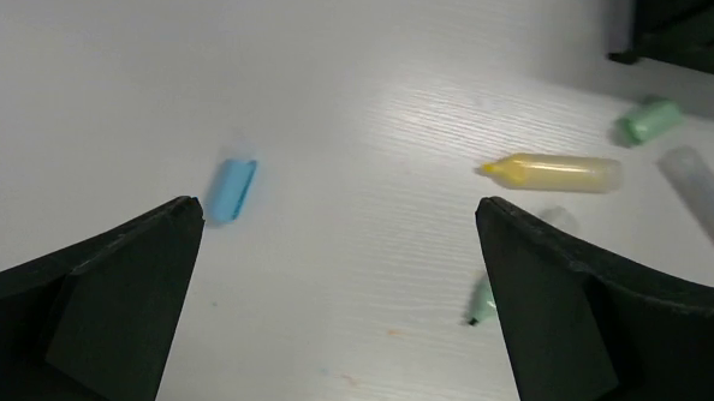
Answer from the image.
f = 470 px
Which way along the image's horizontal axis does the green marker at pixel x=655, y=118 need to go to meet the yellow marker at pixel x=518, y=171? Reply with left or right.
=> left
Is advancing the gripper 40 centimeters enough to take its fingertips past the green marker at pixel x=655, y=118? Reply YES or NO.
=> YES.
